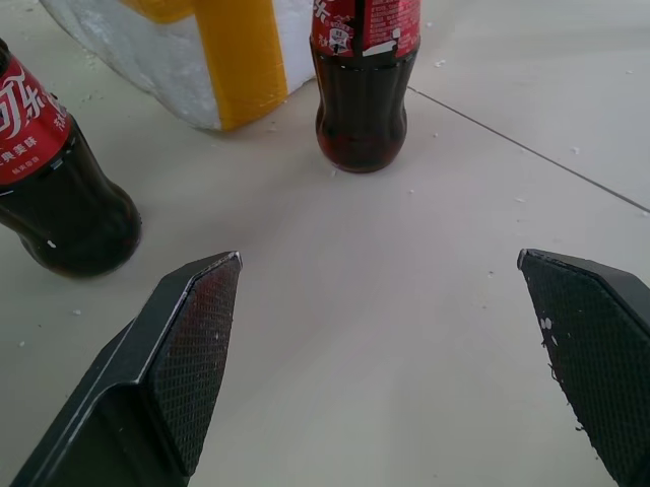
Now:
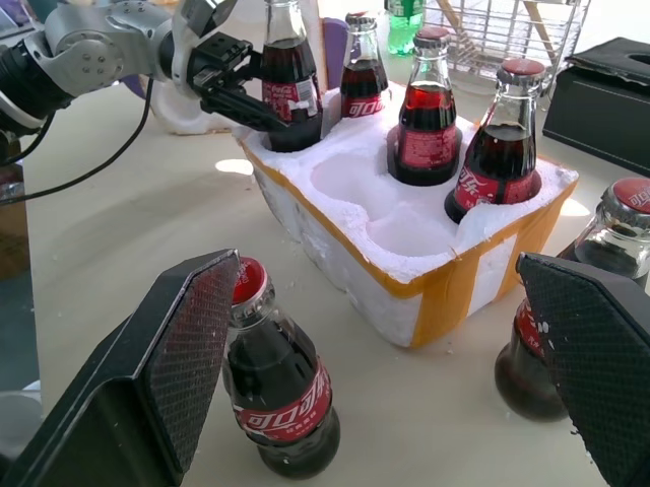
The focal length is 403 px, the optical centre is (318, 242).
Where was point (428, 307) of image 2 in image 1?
[216, 49]
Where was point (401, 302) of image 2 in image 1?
[172, 33]
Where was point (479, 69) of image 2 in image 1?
out of view
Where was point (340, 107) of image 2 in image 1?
out of view
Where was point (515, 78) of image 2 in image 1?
out of view
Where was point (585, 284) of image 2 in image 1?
on the gripper
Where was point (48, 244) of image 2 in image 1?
out of view
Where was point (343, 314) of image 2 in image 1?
[152, 115]
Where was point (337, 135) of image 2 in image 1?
out of view
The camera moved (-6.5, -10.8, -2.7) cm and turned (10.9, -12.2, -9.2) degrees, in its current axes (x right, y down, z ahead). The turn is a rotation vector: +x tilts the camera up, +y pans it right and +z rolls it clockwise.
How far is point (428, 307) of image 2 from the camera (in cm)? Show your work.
In image 1: (216, 49)
Lens distortion: small
With the camera's turn undone = (216, 49) rotated by (-10.9, 12.2, 9.2) degrees = (331, 134)
Parallax in y = 134 - 307 = -173 px
Pixels from centre = 134 - 242 = -108 px
Depth = (focal length * move down - pixels from centre * move ahead) / parallax = (403 * (-10.8) - (-108) * (-2.7)) / (-173) = (-4352.4 - 291.6) / (-173) = -4644 / (-173) = 26.8 cm
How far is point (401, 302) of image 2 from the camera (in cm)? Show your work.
In image 1: (172, 33)
Lens distortion: small
With the camera's turn undone = (172, 33) rotated by (-10.9, 12.2, 9.2) degrees = (295, 118)
Parallax in y = 118 - 302 = -184 px
Pixels from centre = 118 - 242 = -124 px
Depth = (focal length * move down - pixels from centre * move ahead) / parallax = (403 * (-10.8) - (-124) * (-2.7)) / (-184) = (-4352.4 - 334.8) / (-184) = -4687.2 / (-184) = 25.5 cm
